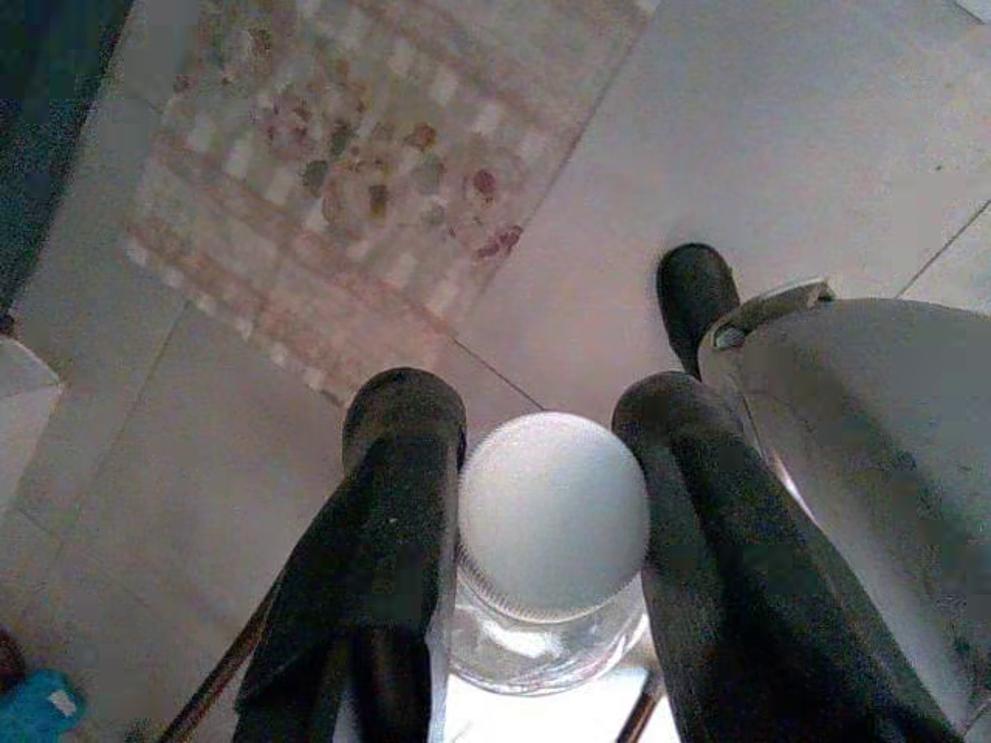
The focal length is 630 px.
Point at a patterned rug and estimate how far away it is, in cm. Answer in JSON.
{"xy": [360, 154], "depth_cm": 63.7}
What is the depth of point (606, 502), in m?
0.080
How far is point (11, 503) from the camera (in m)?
0.851
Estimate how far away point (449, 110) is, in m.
0.608
